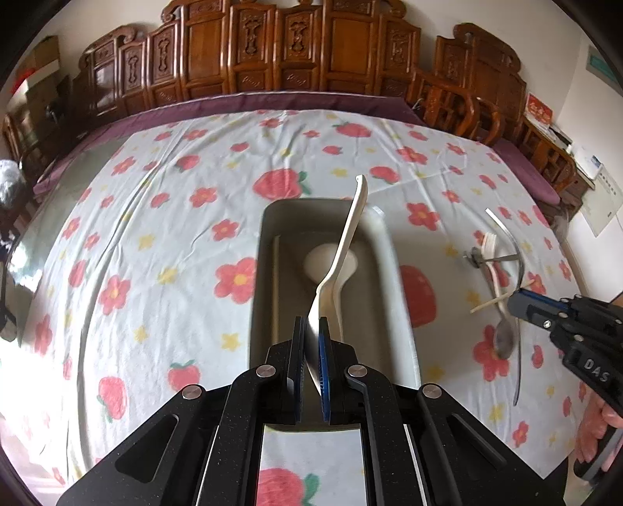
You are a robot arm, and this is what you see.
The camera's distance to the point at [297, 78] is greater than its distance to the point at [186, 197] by 58cm.
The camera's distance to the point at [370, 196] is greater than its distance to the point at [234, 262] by 7cm.
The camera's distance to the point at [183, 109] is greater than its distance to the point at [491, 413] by 63cm.
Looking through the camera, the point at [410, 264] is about 27cm away.
